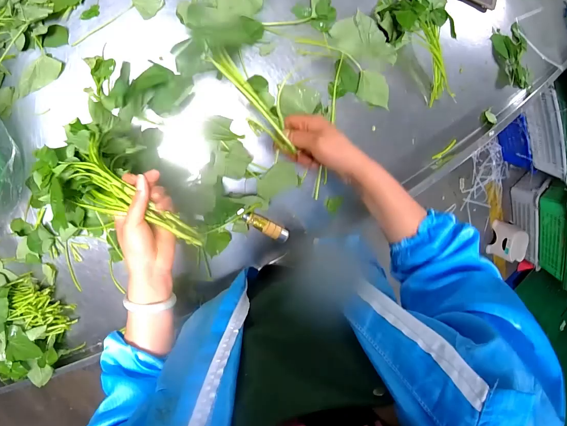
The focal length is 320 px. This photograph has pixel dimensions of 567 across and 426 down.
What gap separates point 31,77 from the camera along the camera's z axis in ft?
1.361

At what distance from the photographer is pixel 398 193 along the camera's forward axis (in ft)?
1.283

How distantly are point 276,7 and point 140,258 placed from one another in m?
0.500

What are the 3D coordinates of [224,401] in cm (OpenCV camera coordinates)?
(-4.0, 15.7, 22.8)

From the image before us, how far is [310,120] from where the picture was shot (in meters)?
0.403

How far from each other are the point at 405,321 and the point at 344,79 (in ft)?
1.546

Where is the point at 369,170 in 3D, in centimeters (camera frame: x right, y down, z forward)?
(11.1, -5.3, 39.0)

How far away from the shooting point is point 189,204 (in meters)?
0.550

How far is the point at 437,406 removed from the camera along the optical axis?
16.5 cm

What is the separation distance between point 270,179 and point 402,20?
1.312ft

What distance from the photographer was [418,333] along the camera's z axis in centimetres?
21.5

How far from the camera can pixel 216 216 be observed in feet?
1.855

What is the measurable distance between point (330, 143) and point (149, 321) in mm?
320

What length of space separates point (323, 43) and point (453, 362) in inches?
21.87

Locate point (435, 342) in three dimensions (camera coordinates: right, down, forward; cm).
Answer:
(11.9, 9.1, 20.2)

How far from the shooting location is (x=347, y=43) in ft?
1.794

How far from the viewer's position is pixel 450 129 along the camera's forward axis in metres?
0.645
